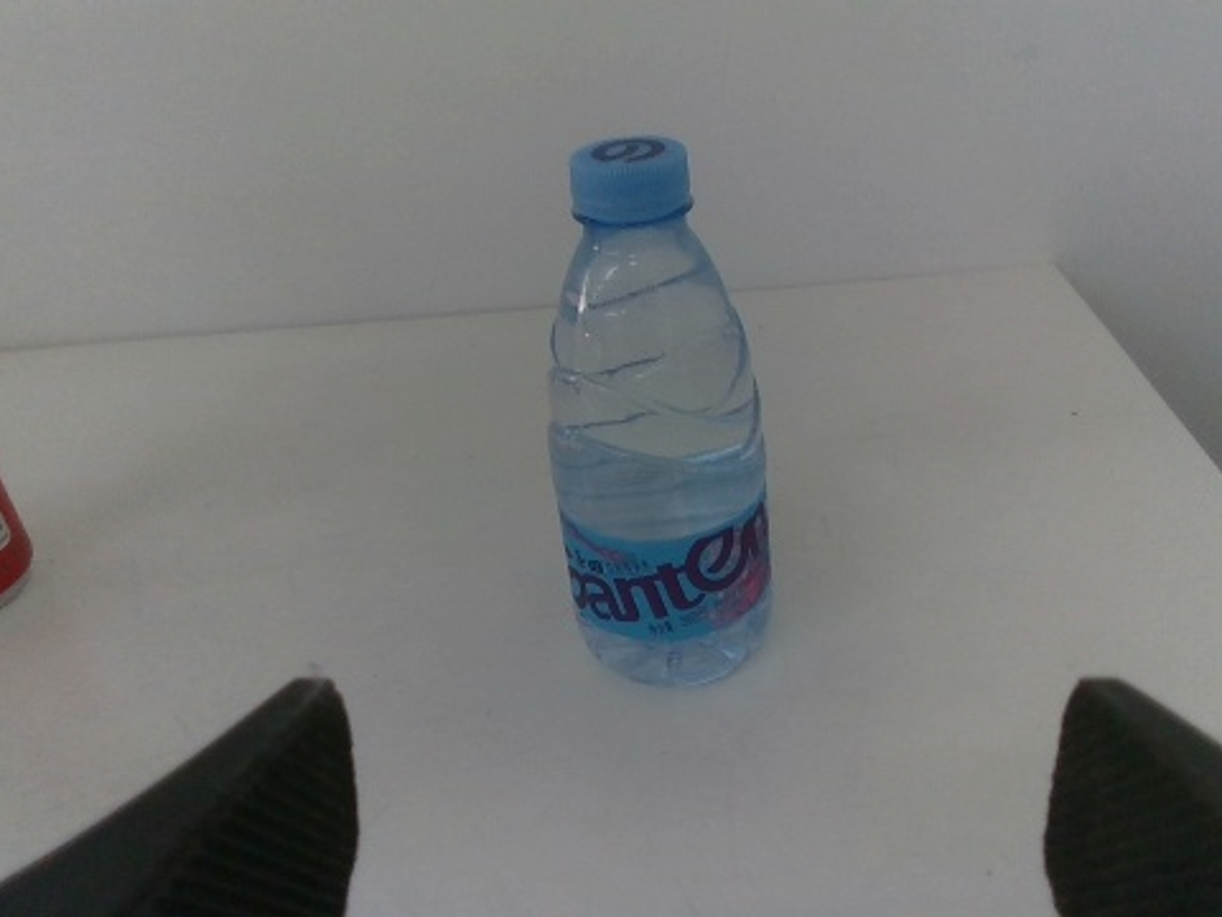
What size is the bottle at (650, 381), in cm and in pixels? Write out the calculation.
Physical size ≈ 16.5 cm
Edge pixels: (627, 138), (679, 683)
Apparent size = √((679 - 627)² + (683 - 138)²) = 547 px
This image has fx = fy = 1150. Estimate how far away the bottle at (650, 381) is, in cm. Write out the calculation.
Depth = focal length · physical size / apparent size = 1150 · 16.5 / 547 = 34.7 cm
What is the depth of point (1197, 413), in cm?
69.1
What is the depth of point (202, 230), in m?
0.62
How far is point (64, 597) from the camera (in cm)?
43.7
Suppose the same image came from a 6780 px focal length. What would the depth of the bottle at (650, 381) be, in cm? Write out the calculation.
Depth = focal length · physical size / apparent size = 6780 · 16.5 / 547 = 204.5 cm
